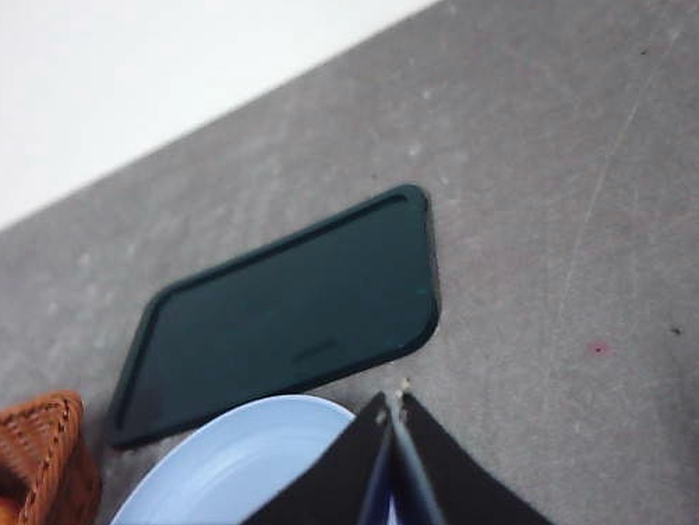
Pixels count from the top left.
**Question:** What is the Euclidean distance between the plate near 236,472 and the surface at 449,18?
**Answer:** 514 millimeters

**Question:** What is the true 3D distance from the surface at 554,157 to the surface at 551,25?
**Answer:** 186 millimeters

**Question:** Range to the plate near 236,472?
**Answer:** 389 millimeters

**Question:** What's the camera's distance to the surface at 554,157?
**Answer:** 435 millimeters

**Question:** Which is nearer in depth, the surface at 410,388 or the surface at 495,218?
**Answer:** The surface at 410,388

